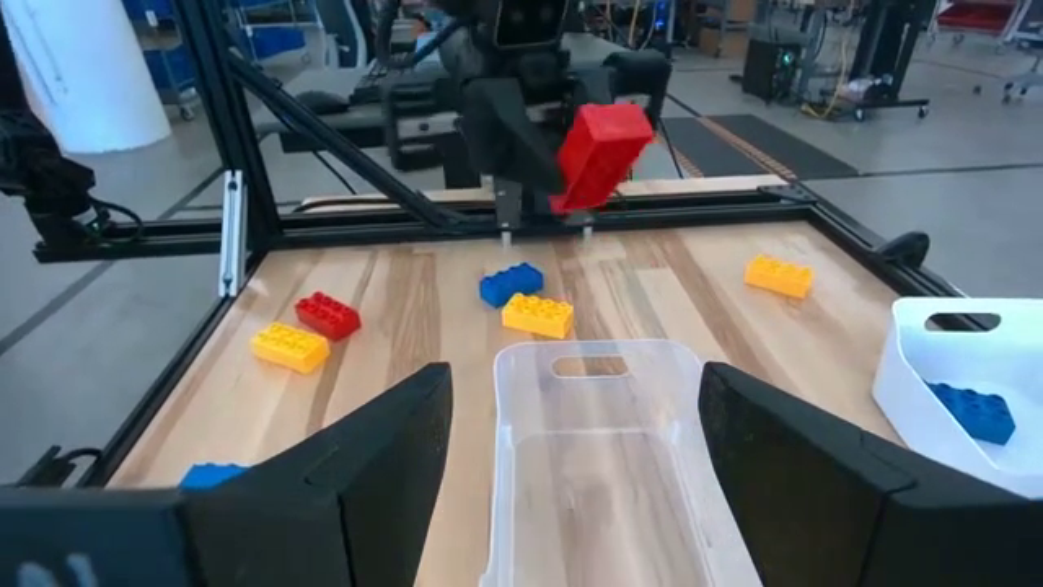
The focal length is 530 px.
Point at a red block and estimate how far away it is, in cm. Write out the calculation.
Pixel: (610, 136)
Edges: (567, 137), (623, 178)
Size in the image = sqrt((623 - 567)**2 + (178 - 137)**2) = 69 px
Actual size ~ 3.3 cm
Distance from the camera = focal length * actual size / size in the image = 530 * 3.3 / 69 = 25.3 cm
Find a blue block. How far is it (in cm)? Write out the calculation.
Pixel: (519, 279)
Edges: (480, 296), (542, 274)
Size in the image = sqrt((542 - 480)**2 + (296 - 274)**2) = 66 px
Actual size ~ 7.1 cm
Distance from the camera = focal length * actual size / size in the image = 530 * 7.1 / 66 = 57.0 cm
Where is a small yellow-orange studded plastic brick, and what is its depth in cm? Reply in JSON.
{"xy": [284, 344], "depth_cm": 48.2}
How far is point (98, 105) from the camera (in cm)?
350.1
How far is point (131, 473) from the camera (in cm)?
38.3
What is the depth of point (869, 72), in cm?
466.4
